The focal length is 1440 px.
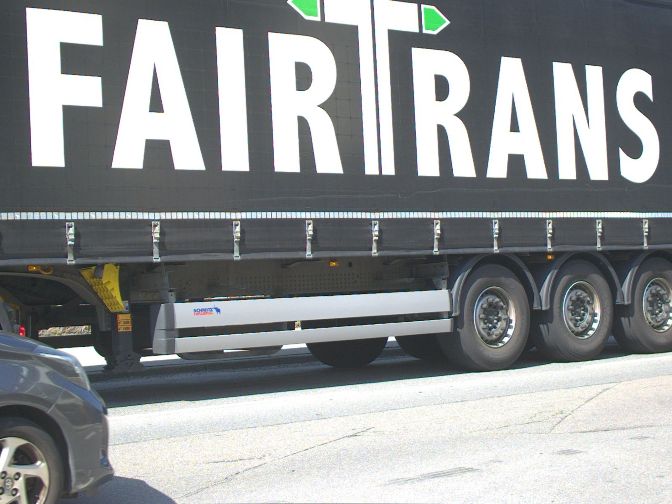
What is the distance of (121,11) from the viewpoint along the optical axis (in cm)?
1118

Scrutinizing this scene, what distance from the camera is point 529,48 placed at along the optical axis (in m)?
14.3

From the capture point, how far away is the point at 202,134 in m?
11.7

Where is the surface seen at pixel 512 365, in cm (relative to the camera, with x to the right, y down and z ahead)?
(171, 109, 1403)

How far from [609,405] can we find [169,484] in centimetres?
434

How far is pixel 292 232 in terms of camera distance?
12.3 metres

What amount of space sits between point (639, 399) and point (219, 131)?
400 cm

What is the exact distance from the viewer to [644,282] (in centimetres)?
1545

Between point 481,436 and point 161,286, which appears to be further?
point 161,286

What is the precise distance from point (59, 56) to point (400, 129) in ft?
11.6

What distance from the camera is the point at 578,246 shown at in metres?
14.7

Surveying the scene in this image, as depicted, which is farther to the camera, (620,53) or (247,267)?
(620,53)

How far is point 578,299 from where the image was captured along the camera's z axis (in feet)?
48.4

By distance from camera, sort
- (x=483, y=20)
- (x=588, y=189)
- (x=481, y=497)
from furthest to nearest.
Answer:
(x=588, y=189)
(x=483, y=20)
(x=481, y=497)

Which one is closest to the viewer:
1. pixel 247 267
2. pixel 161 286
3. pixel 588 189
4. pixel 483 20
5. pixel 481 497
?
pixel 481 497

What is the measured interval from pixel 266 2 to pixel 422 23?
1809 millimetres

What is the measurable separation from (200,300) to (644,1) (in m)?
6.35

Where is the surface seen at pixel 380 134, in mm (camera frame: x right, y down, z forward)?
(399, -1058, 13013)

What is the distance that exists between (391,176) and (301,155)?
1108mm

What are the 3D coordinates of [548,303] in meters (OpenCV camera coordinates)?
(2.12, 0.51, 14.40)

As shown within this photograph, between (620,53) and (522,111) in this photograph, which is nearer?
(522,111)

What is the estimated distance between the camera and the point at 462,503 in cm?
766

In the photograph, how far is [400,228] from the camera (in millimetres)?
13066
